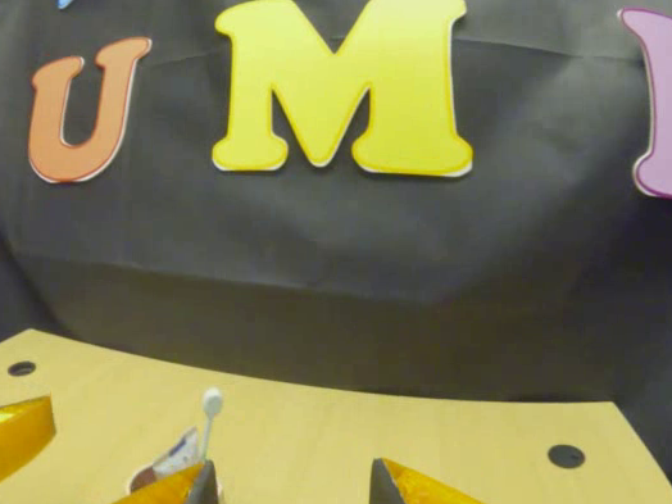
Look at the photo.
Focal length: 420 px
How far is pixel 584,280 from pixel 511,72? Use m. Round it. Measured in 3D, the distance from pixel 584,280 to pixel 511,72 is 0.33 m.
How far is pixel 441,26 from pixel 122,239? Use m. Round it. Measured in 3D, the distance from pixel 441,26 to pixel 122,239 is 0.63 m.
How far is pixel 563,322 from pixel 305,218? Use m. Round it. Measured in 3D, the distance from pixel 563,322 to pixel 305,218 is 0.40 m.
distance camera pixel 441,26
Use m. Round it. The scene depth at pixel 441,26 is 0.47 m.
